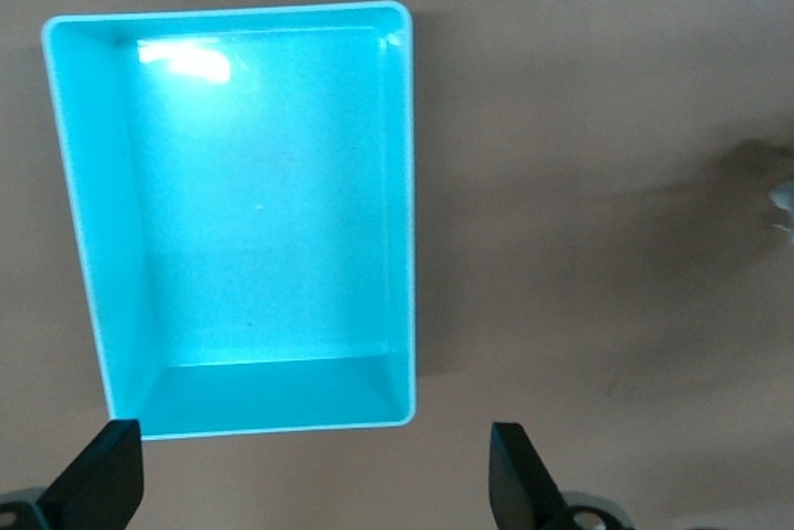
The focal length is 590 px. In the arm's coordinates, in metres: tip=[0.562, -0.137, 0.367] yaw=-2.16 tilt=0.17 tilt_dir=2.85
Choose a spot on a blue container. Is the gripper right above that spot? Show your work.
Blue container: at (237, 141)
Going straight down, the gripper lands at: (320, 200)
Offset right in the image: about -0.069 m
Offset up in the image: about 0.053 m
Image right, in the arm's axes = (cos(yaw), sin(yaw)) = (cos(-2.16), sin(-2.16)) = (-0.556, -0.831)
Image up, in the arm's axes = (-sin(yaw), cos(yaw)) = (0.831, -0.556)
Move = offset right * image right + offset up * image up = -0.069 * (-0.556, -0.831) + 0.053 * (0.831, -0.556) = (0.082, 0.028) m
New position = tip + move = (0.562, -0.137) + (0.082, 0.028) = (0.644, -0.109) m
Length of the move = sqrt(0.082^2 + 0.028^2) = 0.087 m
Lined up (within 0.02 m)? 0.087 >= 0.02, so no
